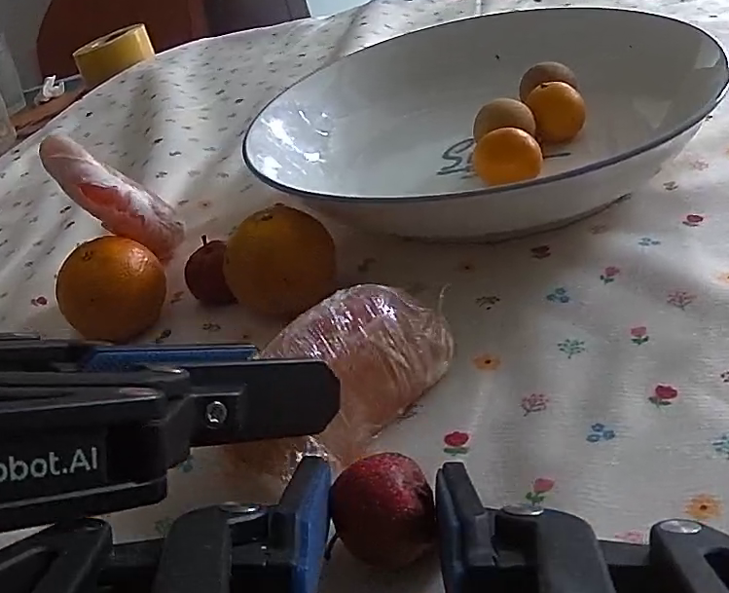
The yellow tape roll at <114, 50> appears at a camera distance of 0.66 m.
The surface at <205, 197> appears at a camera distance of 0.36 m.
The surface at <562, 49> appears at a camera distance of 0.34 m.
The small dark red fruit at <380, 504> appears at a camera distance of 0.12 m.
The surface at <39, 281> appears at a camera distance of 0.32 m.
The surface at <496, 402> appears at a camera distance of 0.19 m.
